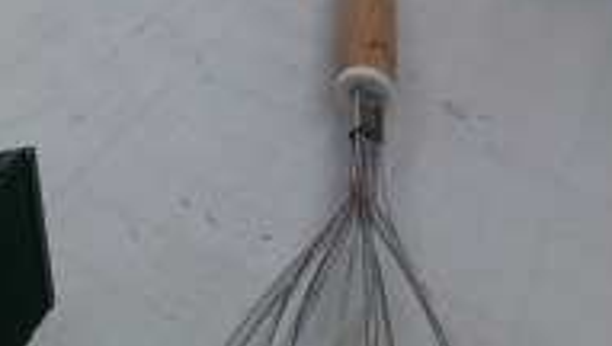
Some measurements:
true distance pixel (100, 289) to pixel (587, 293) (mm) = 130
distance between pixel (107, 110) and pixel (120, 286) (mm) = 65
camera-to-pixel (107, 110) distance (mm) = 219
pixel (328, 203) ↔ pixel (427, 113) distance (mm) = 53
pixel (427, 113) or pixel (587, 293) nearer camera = pixel (587, 293)
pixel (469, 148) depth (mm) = 223
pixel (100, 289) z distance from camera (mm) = 177
